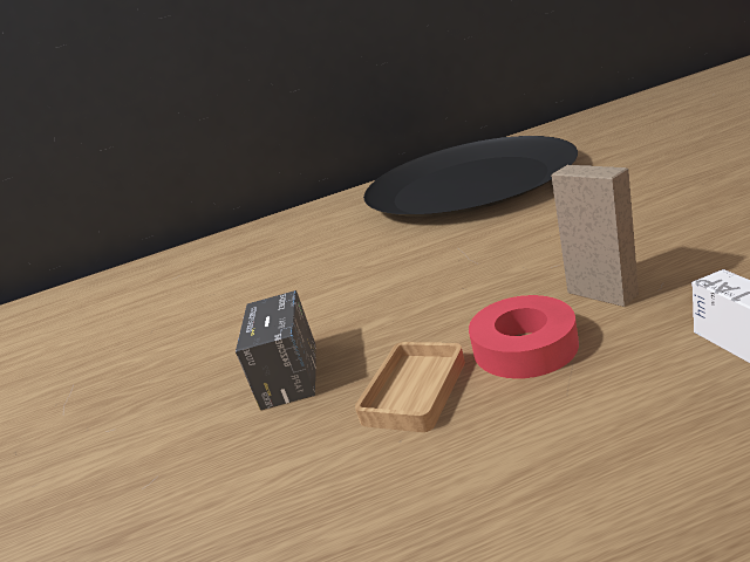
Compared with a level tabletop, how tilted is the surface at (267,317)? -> approximately 0°
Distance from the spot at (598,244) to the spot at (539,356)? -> approximately 9.0 centimeters
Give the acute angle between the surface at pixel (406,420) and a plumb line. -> approximately 1°
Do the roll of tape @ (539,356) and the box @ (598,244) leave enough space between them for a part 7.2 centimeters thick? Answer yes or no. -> no
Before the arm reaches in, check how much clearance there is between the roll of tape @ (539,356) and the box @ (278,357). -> approximately 10.5 centimeters
